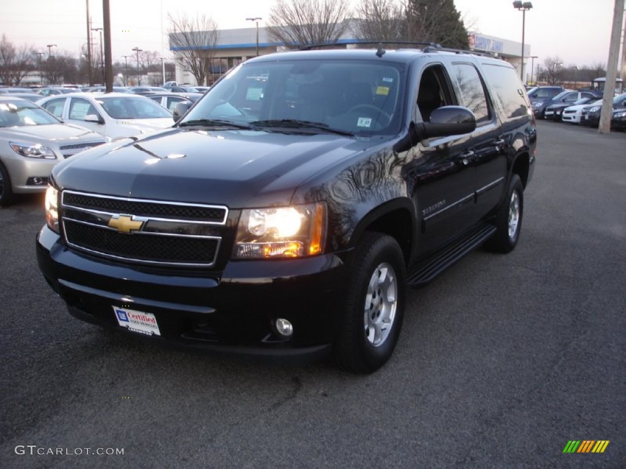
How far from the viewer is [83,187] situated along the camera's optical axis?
3334mm

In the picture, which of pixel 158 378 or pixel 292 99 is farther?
pixel 292 99

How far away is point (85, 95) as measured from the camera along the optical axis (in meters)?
11.9

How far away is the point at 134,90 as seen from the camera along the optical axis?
29594mm

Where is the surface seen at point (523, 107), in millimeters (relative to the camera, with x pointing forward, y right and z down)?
(6691, 2326, -1401)

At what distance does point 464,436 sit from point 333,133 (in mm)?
1992

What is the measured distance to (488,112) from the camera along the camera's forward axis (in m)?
5.53

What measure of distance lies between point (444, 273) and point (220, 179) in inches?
125

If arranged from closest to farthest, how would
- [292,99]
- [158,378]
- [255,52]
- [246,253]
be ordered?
[246,253] → [158,378] → [292,99] → [255,52]

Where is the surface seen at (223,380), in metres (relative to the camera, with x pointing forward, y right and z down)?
(3.52, -0.52, 0.85)

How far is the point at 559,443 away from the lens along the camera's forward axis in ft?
9.62

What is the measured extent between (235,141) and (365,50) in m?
1.52

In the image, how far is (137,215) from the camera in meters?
3.10

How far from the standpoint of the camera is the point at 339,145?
357 cm

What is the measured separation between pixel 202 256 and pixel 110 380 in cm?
107

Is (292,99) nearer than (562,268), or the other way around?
(292,99)

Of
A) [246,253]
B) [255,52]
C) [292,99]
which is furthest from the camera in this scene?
[255,52]

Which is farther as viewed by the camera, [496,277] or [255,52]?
[255,52]

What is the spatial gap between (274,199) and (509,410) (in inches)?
66.1

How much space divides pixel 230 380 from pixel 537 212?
6470 mm

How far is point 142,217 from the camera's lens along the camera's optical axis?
10.1 ft

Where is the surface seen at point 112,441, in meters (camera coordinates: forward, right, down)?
(2.91, -0.97, 1.00)

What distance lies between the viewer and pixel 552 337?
4191mm
